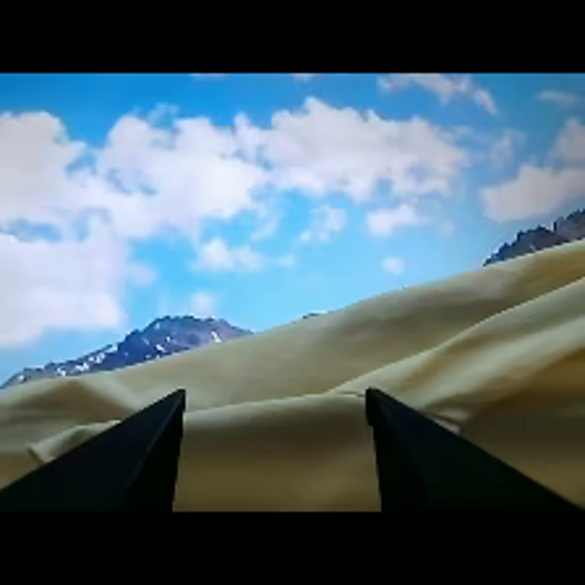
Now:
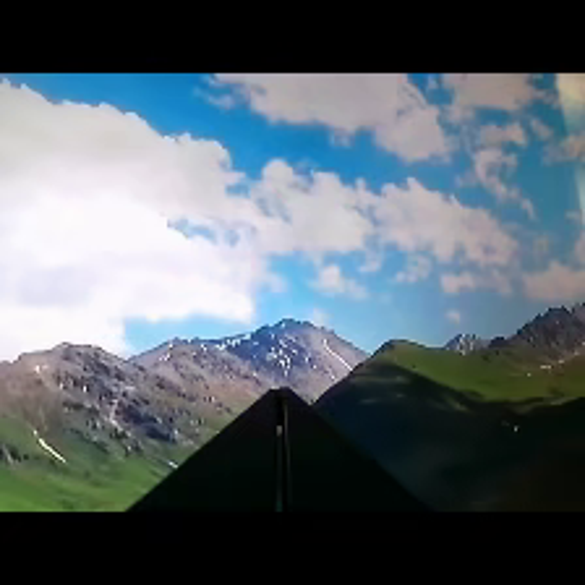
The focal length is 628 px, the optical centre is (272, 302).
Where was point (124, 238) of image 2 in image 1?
out of view
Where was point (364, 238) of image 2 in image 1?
[252, 192]
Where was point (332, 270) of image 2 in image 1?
[215, 240]
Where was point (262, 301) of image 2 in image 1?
[131, 299]
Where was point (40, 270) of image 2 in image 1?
out of view
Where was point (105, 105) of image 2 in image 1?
out of view
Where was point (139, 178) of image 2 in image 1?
out of view
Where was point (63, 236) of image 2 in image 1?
out of view
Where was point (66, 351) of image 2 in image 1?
out of view
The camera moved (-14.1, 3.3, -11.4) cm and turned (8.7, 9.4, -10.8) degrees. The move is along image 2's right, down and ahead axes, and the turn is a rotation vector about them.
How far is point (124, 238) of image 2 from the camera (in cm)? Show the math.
In image 1: out of view, so can't triangulate
Estimated depth ≈ 45.6 cm
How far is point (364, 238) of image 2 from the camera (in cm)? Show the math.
In image 1: (252, 192)
Lens distortion: small
Corrected for the turn = (252, 192) rotated by (-8.7, -9.4, 10.8) degrees = (161, 276)
Parallax in x = 161 - 364 = -203 px
Pixels from centre = 161 - 272 = -111 px
Depth = (focal length * move right - pixels from centre * move ahead) / parallax = (628 * (-14.1) - (-111) * (-11.4)) / (-203) = (-8854.8 - 1265.4) / (-203) = -10120.2 / (-203) = 49.9 cm
